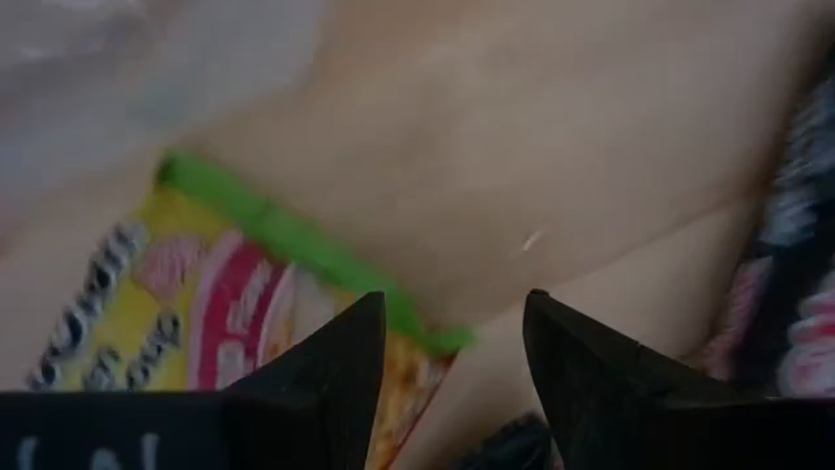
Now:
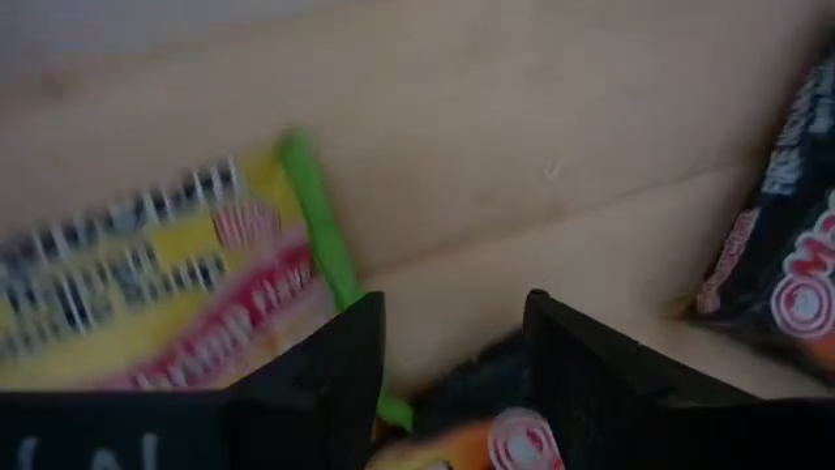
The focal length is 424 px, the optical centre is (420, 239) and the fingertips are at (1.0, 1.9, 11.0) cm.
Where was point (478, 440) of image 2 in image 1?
out of view
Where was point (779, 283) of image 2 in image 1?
[789, 352]
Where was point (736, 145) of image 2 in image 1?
[728, 186]
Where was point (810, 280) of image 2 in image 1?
[823, 348]
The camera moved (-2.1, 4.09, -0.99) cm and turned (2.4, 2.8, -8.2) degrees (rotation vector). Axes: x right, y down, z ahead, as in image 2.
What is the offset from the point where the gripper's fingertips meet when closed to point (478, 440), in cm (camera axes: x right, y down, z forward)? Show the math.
Same point in image 1: out of view, so can't triangulate
Depth by eye: about 14.5 cm
Right of the camera = (x - centre x) * depth / focal length = (478 - 420) * 14.5 / 424 = 2.0 cm
Down from the camera = (y - centre y) * depth / focal length = (440 - 239) * 14.5 / 424 = 6.9 cm
From the fingertips = (right, down, depth) - fingertips = (2.0, 6.9, 14.5) - (1.0, 1.9, 11.0) = (1.0, 5.0, 3.5) cm
Between the fingers? no
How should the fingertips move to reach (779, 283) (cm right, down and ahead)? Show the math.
Same point in image 1: (789, 352)
Lens distortion: small
Without the rotation = (789, 352) rotated by (-2.4, -2.8, 8.2) degrees = (739, 415)
Shift in y = 415 - 283 = 132 px
Pixels from centre = 415 - 239 = 176 px
Depth = (focal length * move down - pixels from centre * move ahead) / shift = (424 * 4.09 - 176 * (-0.99)) / 132 = (1734.16 - (-174.24)) / 132 = 1908.4 / 132 = 14.5 cm
Right of the camera: about 12.5 cm
Down from the camera: about 1.5 cm
From the fingertips = (right, down, depth) - fingertips = (12.5, 1.5, 14.5) - (1.0, 1.9, 11.0) = (11.5, -0.4, 3.5) cm
Between the fingers? no
